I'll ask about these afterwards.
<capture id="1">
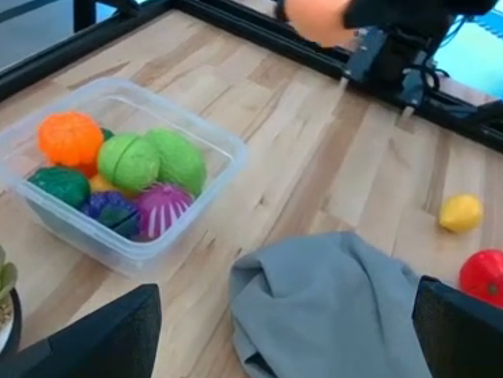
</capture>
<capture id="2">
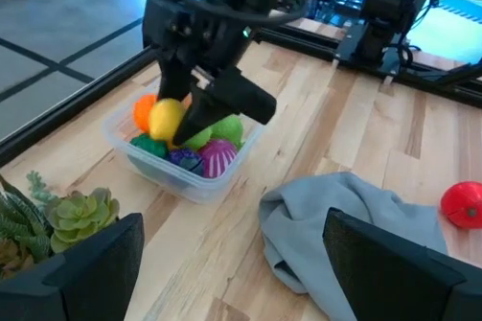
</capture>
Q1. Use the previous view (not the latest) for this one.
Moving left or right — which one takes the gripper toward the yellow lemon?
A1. right

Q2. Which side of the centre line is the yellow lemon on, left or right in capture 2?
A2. left

